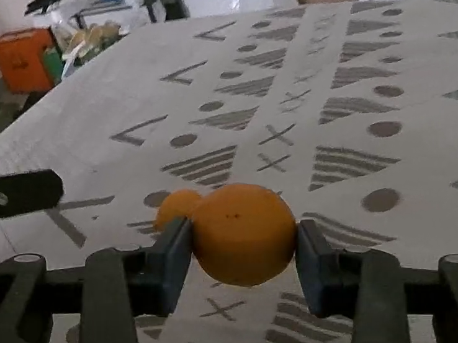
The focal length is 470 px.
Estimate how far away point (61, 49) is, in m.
2.025
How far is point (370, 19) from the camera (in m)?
0.401
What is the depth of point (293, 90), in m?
0.325
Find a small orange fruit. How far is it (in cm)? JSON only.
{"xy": [244, 226], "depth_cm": 12.8}
